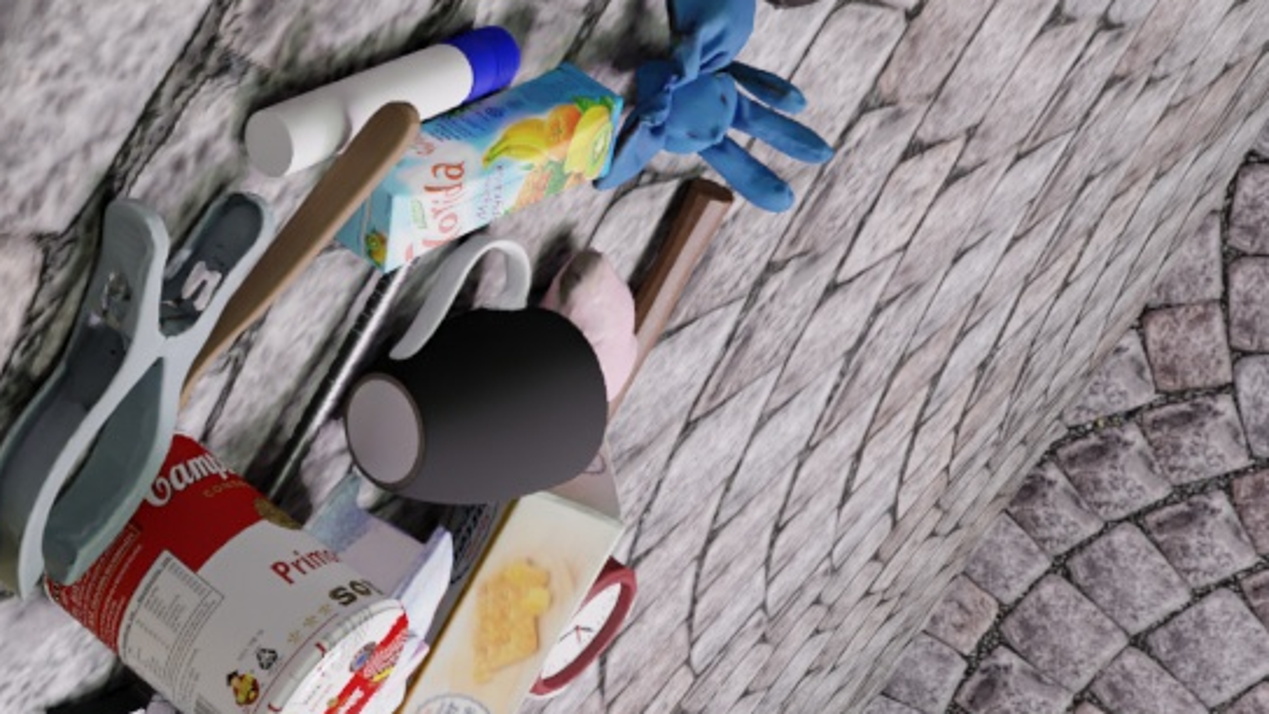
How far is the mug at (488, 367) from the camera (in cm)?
94.2
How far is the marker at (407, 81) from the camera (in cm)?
77.0
